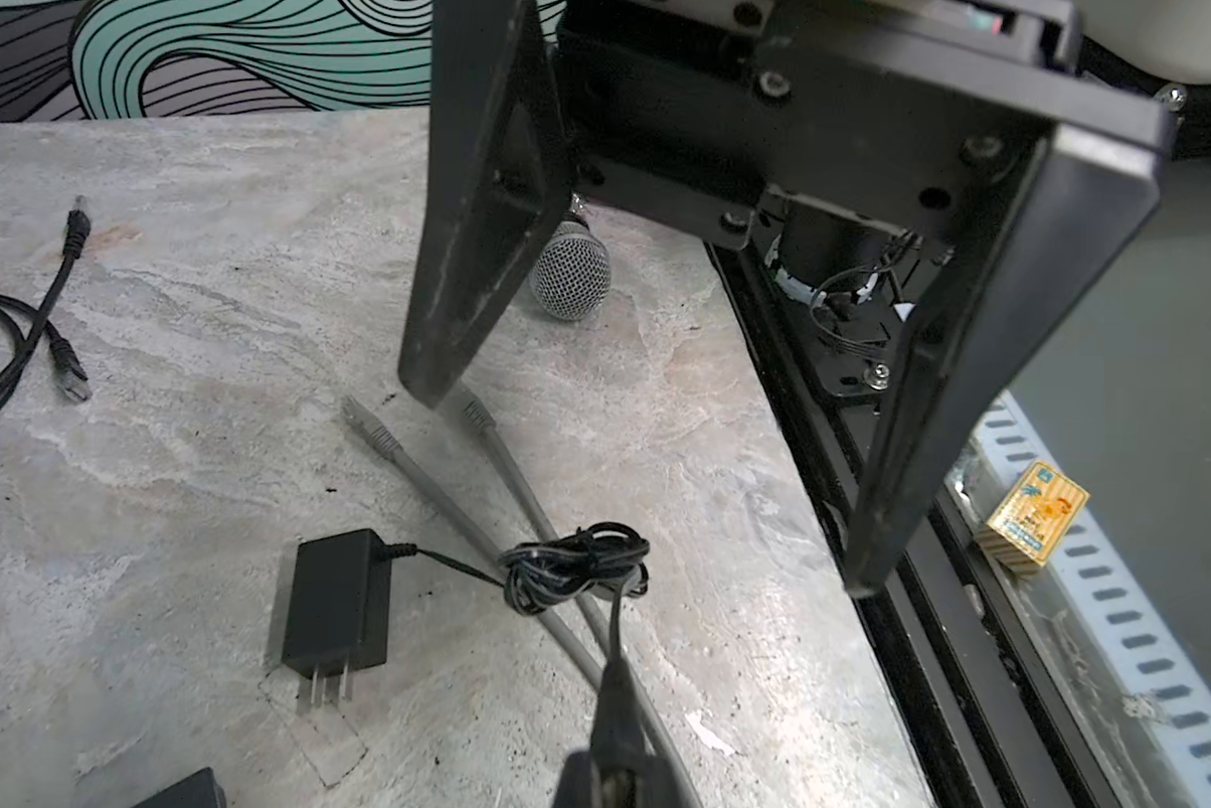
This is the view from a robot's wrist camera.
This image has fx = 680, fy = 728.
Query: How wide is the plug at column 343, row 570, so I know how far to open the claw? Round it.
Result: About 4 centimetres.
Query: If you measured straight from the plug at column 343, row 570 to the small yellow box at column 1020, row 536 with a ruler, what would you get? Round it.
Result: About 31 centimetres.
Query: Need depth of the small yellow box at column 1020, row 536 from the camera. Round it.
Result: About 32 centimetres.
